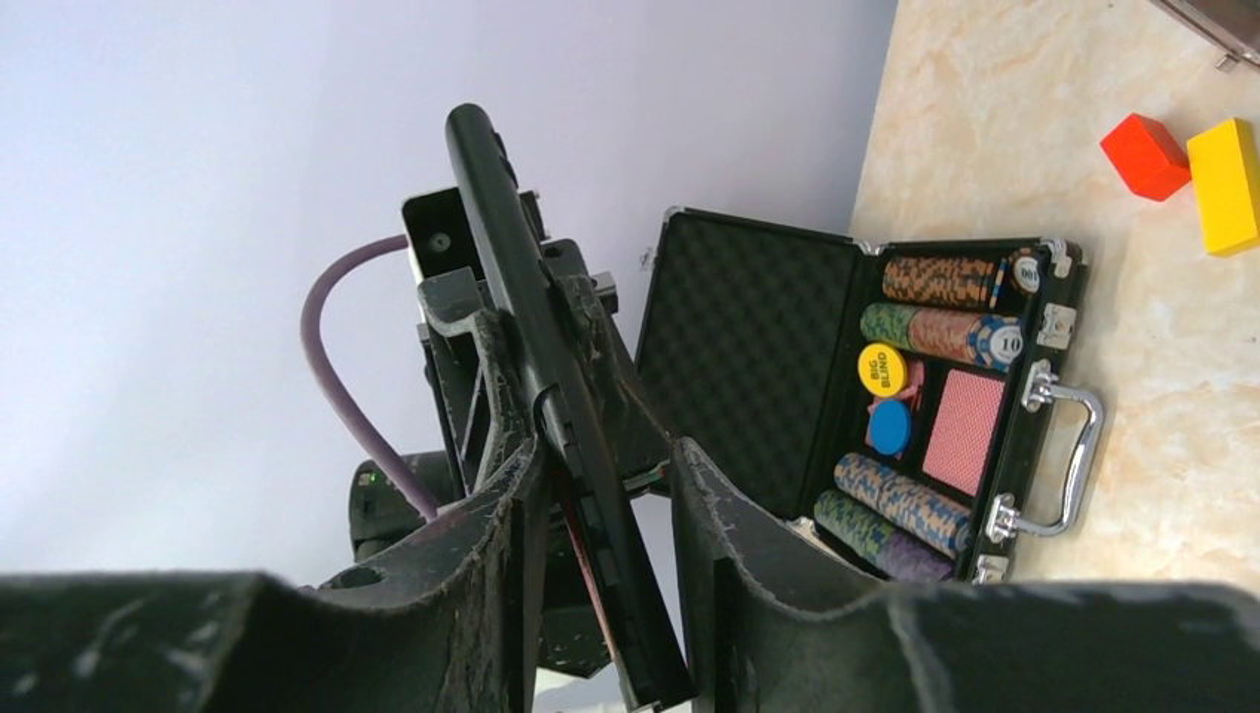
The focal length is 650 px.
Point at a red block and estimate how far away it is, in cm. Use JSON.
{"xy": [1143, 152], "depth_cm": 39.6}
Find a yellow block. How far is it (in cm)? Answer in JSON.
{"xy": [1222, 147], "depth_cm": 36.5}
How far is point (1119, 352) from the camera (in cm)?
41.5
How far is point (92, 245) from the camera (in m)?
0.61
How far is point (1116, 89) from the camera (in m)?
0.45
